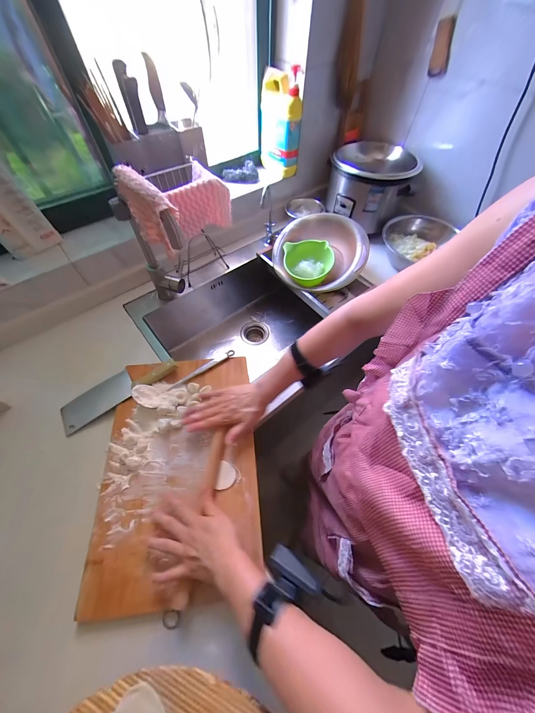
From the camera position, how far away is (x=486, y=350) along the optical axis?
0.172 meters

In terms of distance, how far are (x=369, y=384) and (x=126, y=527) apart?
492mm

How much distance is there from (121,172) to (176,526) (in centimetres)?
63.0

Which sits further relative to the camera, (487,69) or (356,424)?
(487,69)

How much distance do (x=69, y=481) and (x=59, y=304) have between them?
456mm

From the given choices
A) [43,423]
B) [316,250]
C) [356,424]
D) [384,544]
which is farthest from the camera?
[316,250]

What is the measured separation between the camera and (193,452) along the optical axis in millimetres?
526

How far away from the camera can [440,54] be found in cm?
66.2

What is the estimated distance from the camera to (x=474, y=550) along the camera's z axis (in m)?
0.161

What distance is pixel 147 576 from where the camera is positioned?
42.0 cm

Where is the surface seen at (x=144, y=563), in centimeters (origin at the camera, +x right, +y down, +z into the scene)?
(-21.2, 35.5, 42.8)

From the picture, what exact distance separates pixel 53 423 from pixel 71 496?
17.6 cm

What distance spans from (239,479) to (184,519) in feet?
0.381

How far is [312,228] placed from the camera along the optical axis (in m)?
0.860

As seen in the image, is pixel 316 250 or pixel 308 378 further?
pixel 316 250

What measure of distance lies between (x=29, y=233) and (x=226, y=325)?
1.932ft

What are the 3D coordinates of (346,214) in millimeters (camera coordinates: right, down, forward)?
(269, -486, 852)

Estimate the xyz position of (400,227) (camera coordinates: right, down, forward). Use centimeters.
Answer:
(46.3, -45.0, 86.5)

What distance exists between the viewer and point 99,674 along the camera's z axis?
1.214 ft

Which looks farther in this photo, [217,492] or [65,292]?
[65,292]

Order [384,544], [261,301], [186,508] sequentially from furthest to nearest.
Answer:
[261,301] → [186,508] → [384,544]

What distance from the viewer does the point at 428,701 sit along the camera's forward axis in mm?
166

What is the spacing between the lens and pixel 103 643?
0.399 meters
